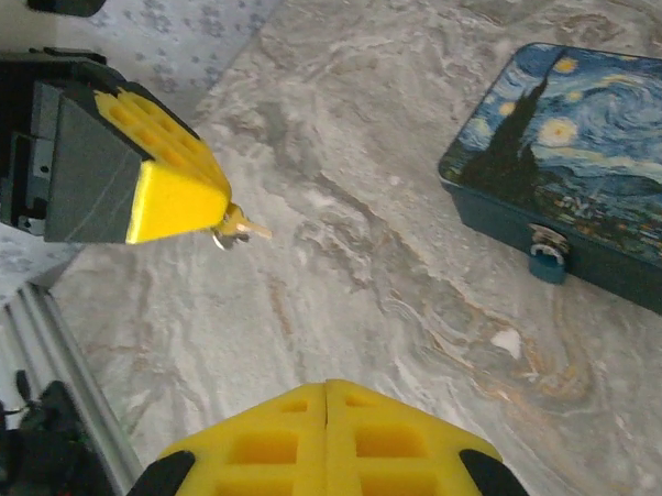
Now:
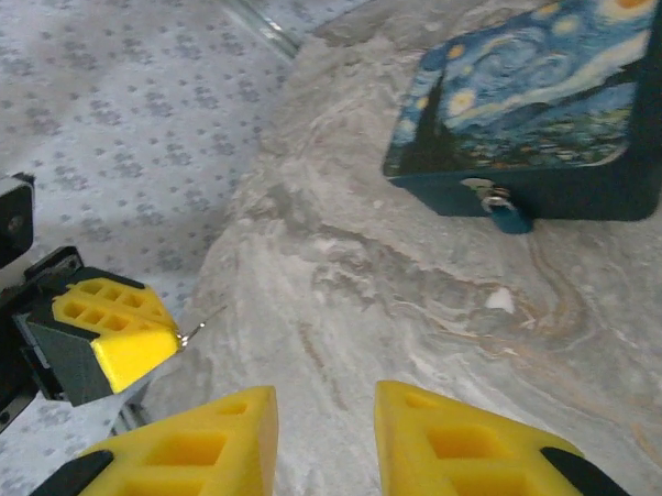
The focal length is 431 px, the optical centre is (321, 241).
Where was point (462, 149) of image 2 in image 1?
[546, 190]
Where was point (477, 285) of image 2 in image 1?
[487, 316]
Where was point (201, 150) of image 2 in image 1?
[185, 19]
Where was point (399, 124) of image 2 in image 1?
[472, 121]
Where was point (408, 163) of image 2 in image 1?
[473, 174]
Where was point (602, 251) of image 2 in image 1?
[626, 334]
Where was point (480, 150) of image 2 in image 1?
[567, 202]
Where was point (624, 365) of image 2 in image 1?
[614, 450]
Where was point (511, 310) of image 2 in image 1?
[516, 356]
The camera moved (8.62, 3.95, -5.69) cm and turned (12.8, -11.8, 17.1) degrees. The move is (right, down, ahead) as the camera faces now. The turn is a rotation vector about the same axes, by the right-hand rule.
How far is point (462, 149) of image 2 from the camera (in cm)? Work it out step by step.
In image 1: (546, 190)
Lens distortion: small
Without the rotation = (546, 190) rotated by (-12.8, 11.8, -17.1) degrees = (652, 199)
Parallax in x = 652 - 462 = 190 px
Pixels from centre = 652 - 321 = 331 px
Depth = (focal length * move right - pixels from centre * move ahead) / parallax = (431 * 8.62 - 331 * (-5.69)) / 190 = (3715.22 - (-1883.39)) / 190 = 5598.61 / 190 = 29.5 cm
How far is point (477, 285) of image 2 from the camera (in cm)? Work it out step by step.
In image 1: (487, 316)
Lens distortion: small
Without the rotation = (487, 316) rotated by (-12.8, 11.8, -17.1) degrees = (646, 357)
Parallax in x = 646 - 477 = 169 px
Pixels from centre = 646 - 321 = 325 px
Depth = (focal length * move right - pixels from centre * move ahead) / parallax = (431 * 8.62 - 325 * (-5.69)) / 169 = (3715.22 - (-1849.25)) / 169 = 5564.47 / 169 = 32.9 cm
